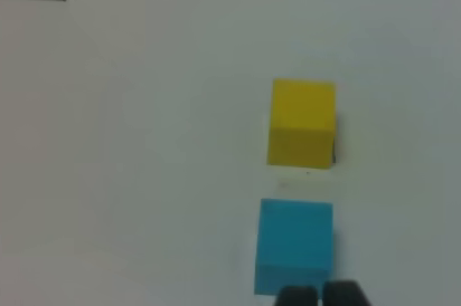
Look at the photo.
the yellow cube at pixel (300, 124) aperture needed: 0.040 metres
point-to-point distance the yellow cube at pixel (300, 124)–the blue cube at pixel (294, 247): 0.082 metres
